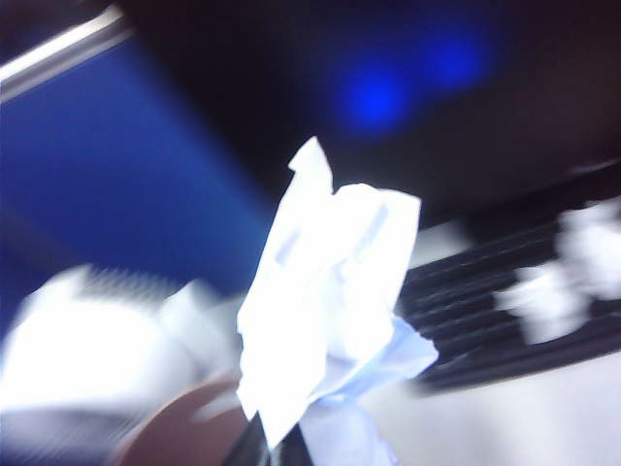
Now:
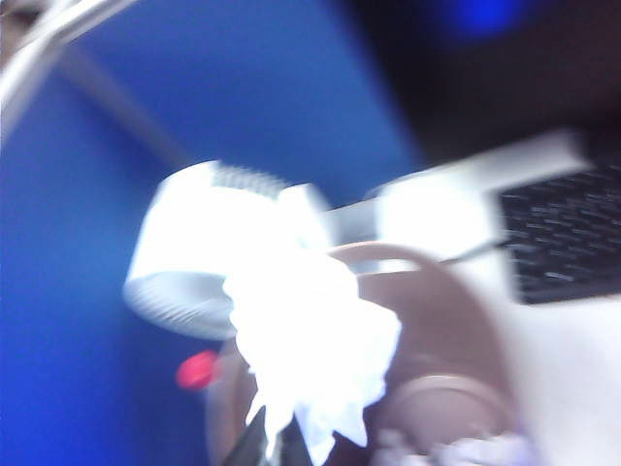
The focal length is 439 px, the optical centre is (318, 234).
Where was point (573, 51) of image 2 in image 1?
[416, 160]
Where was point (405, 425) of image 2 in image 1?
out of view
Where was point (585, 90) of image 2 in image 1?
[434, 191]
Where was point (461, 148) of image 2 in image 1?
hidden
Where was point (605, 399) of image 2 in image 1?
out of view
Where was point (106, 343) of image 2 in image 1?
out of view
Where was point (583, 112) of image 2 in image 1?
[437, 209]
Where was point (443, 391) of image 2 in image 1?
out of view
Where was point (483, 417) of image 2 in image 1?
out of view
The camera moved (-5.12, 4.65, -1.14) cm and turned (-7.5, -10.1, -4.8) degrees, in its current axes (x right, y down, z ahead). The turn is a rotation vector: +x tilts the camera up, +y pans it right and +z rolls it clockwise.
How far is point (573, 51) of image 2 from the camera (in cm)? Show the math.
In image 1: (416, 160)
Lens distortion: small
Without the rotation = (416, 160) rotated by (7.5, 10.1, 4.8) degrees = (515, 106)
Shift in x = 515 − 573 = -58 px
Pixels from centre = 515 − 318 = 197 px
Depth = (focal length × move right − pixels from centre × move ahead) / shift = (439 × (-5.12) − 197 × (-1.14)) / (-58) = (-2247.68 − (-224.58)) / (-58) = -2023.1 / (-58) = 34.9 cm
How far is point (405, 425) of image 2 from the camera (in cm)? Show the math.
In image 1: out of view, so can't triangulate
Depth ≈ 45.9 cm
